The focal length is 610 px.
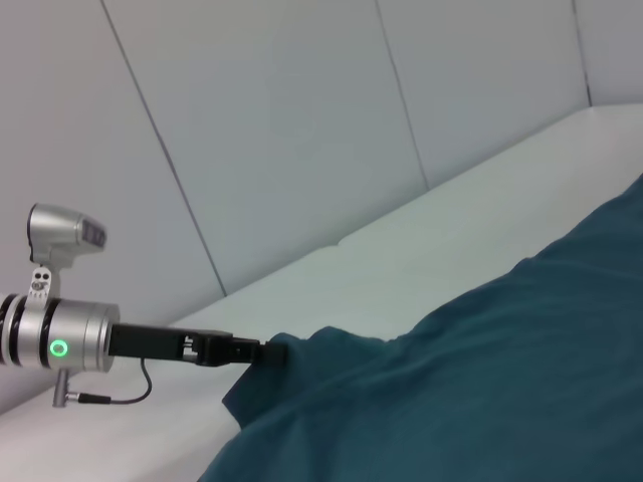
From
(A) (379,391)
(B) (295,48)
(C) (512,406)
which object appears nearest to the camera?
(C) (512,406)

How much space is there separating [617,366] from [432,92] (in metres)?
0.67

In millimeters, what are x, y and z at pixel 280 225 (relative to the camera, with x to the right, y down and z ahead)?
(-71, -29, 927)

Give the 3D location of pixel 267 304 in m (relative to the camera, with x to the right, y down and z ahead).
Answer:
(-0.079, 0.080, 0.802)

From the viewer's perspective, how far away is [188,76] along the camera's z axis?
32.15 inches

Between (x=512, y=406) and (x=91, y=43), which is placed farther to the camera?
(x=91, y=43)

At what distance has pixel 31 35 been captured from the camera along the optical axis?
0.72 m

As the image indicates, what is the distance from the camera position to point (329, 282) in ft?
2.62

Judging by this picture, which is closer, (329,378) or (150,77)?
(329,378)

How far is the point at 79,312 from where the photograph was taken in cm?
48.3

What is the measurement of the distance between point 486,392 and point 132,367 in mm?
484

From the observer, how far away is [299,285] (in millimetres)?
828

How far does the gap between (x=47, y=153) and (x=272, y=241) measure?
0.33 m

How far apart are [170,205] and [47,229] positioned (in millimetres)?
360

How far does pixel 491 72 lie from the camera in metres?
1.07

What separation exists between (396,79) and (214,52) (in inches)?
12.05

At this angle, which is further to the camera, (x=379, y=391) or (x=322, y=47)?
(x=322, y=47)

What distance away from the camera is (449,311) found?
609 millimetres

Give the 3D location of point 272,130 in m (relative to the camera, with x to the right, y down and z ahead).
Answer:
(-0.080, -0.168, 0.893)

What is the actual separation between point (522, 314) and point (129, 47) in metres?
0.57

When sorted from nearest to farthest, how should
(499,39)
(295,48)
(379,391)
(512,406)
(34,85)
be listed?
(512,406) < (379,391) < (34,85) < (295,48) < (499,39)

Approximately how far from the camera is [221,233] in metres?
0.88

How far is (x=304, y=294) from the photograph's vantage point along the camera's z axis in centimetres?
79.1
